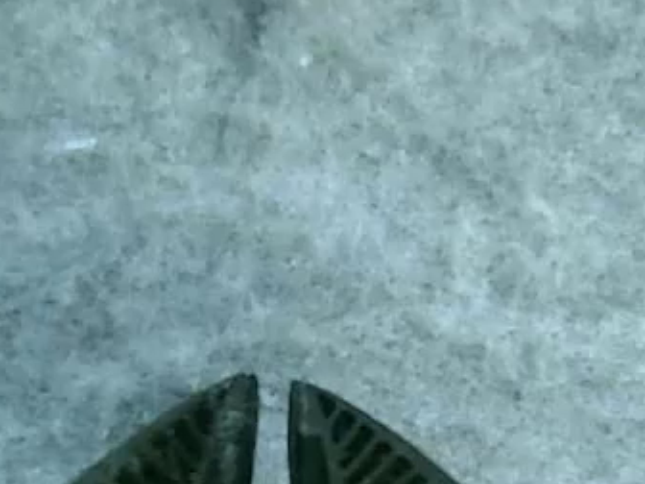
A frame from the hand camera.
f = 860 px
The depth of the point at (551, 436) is 13.6cm.
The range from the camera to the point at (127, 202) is 13.4cm.
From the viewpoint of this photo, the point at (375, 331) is 13.5cm away.
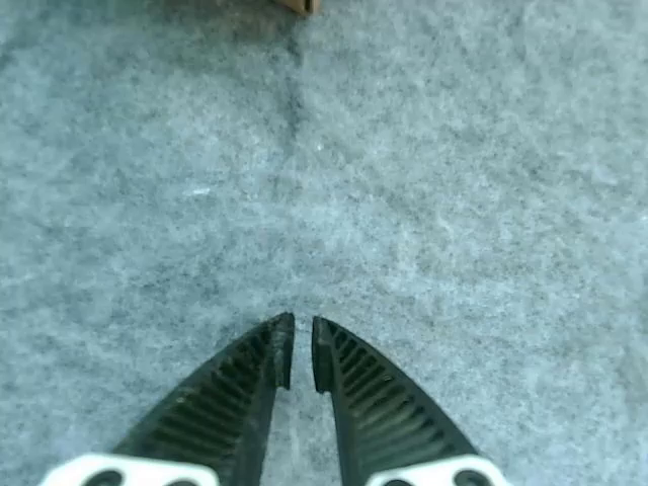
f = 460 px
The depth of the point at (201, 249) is 13.2cm.
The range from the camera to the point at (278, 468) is 12.6cm.
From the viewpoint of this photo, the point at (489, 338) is 13.8cm away.
